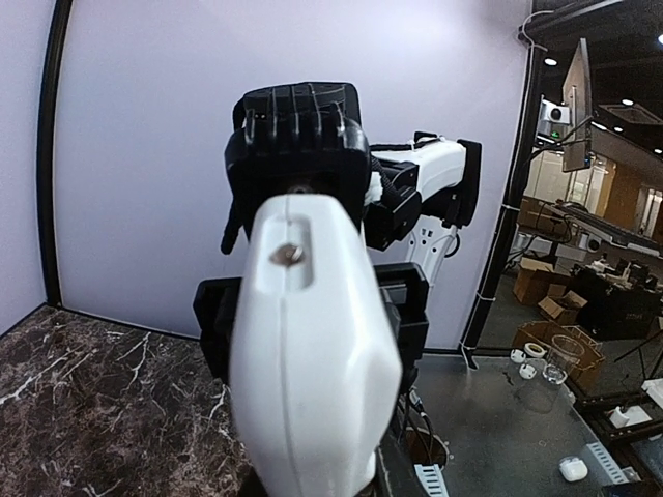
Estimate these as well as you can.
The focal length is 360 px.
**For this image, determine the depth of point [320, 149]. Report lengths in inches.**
3.2 inches

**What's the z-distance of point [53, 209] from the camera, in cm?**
67.6 centimeters

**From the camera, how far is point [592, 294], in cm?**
279.9 centimeters

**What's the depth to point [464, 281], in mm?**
726 millimeters

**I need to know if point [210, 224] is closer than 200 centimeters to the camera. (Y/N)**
Y

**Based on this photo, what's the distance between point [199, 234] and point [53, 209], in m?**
0.399 meters

